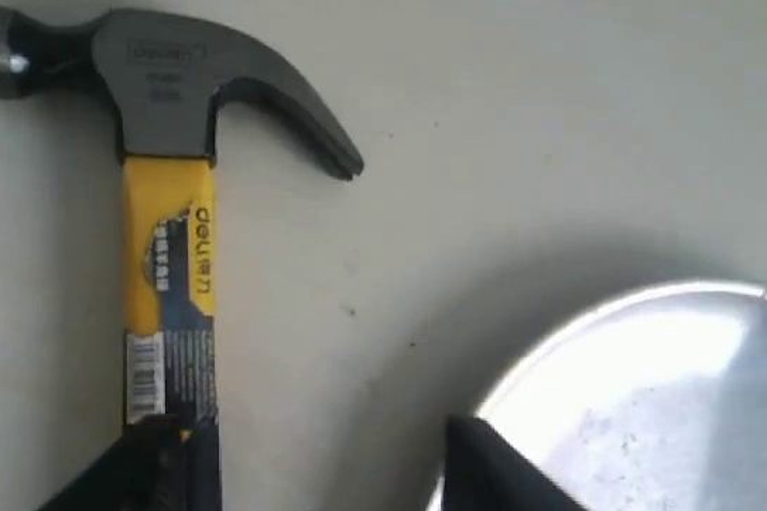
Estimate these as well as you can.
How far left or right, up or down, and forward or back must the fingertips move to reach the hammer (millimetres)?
left by 40, up by 59, forward by 88
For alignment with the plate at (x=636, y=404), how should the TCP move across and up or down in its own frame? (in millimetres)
right by 100, down by 42
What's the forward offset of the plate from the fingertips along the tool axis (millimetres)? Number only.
92
